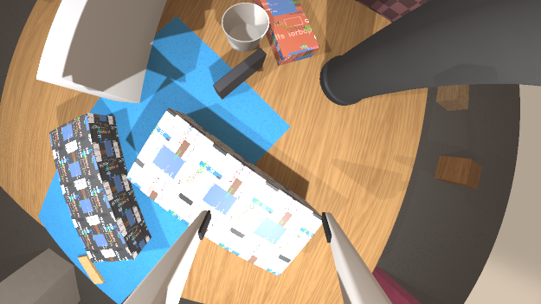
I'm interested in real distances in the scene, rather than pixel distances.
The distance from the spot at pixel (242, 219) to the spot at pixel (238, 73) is 7.5 in.
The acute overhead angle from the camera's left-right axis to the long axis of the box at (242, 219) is 36 degrees.
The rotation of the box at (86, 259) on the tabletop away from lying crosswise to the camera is 70 degrees.
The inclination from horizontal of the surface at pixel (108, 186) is 89 degrees.
